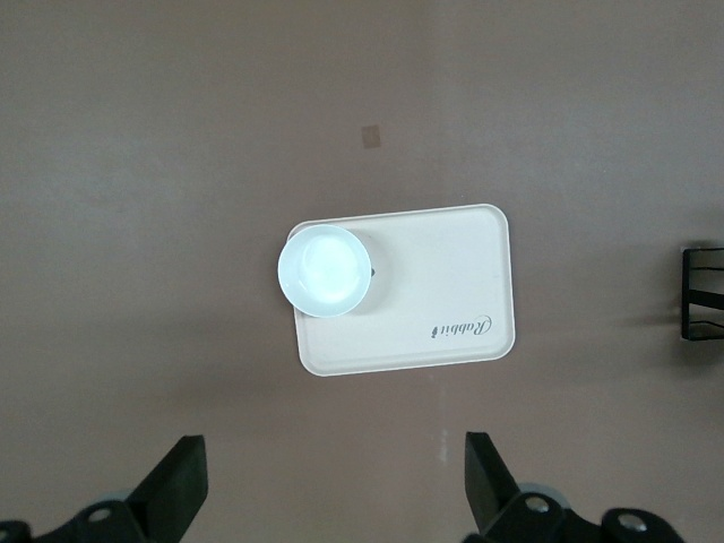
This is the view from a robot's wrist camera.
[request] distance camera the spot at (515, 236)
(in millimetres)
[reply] 610 millimetres
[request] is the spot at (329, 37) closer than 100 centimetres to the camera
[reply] yes
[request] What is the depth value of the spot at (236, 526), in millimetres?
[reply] 657 millimetres
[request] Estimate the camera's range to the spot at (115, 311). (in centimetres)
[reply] 62.2 centimetres
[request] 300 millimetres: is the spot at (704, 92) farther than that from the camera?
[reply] yes
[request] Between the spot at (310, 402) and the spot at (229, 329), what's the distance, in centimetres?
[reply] 15.7 centimetres
